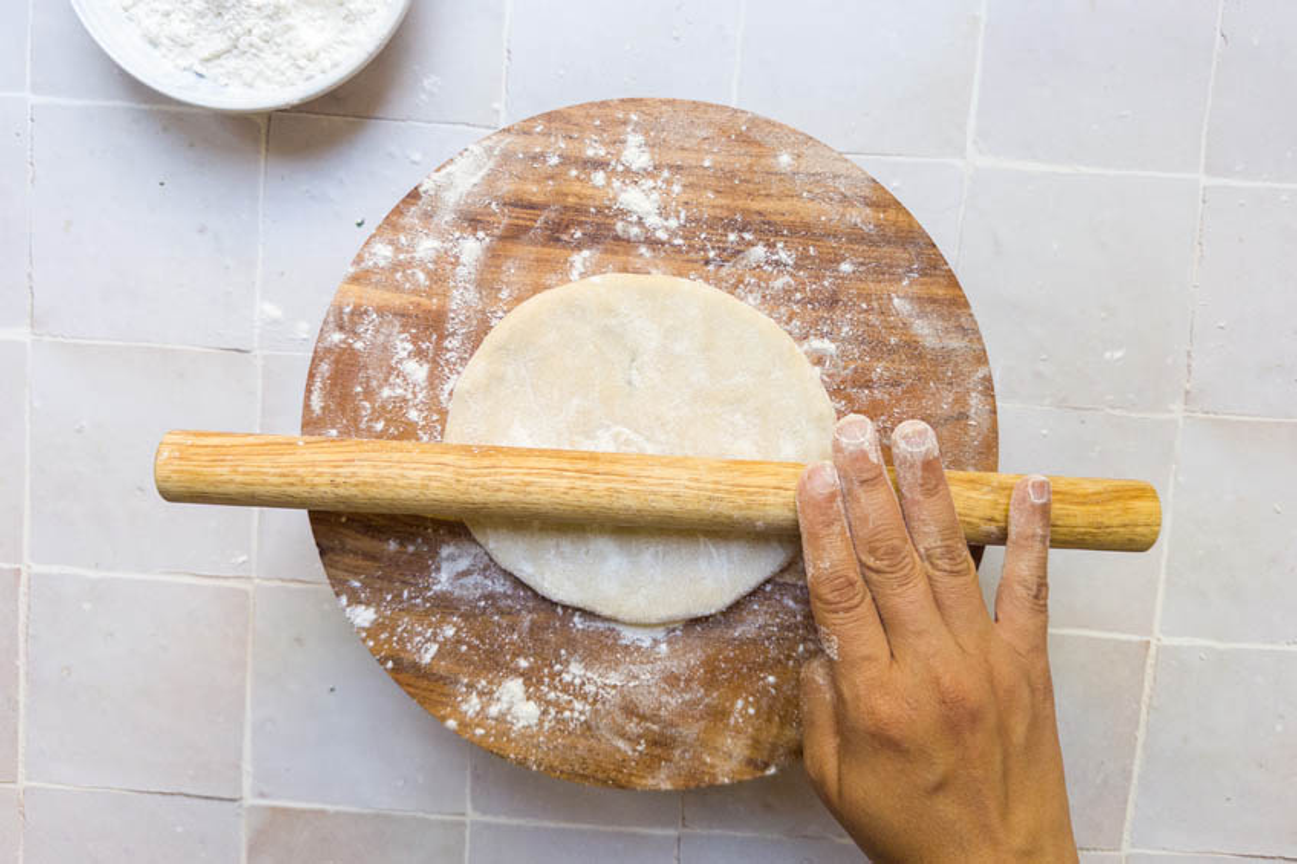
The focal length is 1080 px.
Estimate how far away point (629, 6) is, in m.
0.522
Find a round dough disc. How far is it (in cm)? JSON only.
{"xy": [641, 406], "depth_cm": 43.2}
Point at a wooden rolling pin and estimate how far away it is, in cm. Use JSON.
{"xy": [589, 485], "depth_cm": 40.1}
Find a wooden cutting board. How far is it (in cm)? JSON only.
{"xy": [565, 234], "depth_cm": 44.5}
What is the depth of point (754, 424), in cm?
43.3
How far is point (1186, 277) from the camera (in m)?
0.530
